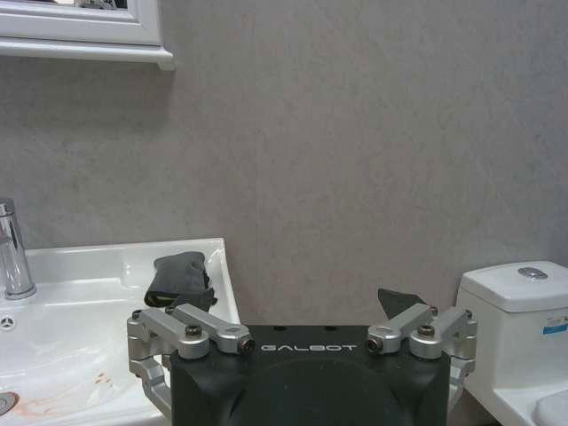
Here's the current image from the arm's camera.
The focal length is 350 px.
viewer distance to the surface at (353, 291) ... 36.8 inches
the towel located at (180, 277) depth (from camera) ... 26.1 inches
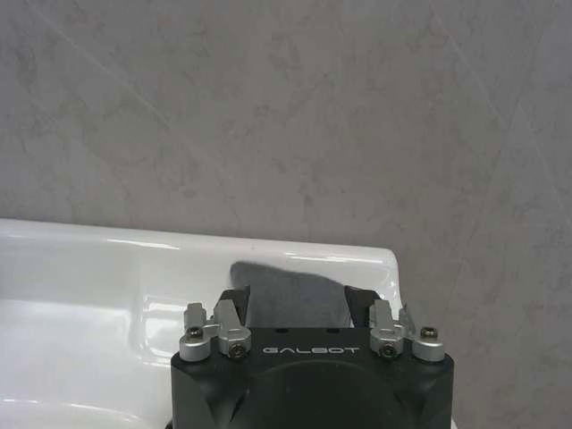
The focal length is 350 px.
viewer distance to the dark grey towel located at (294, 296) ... 10.9 inches
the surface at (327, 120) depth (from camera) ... 10.6 inches
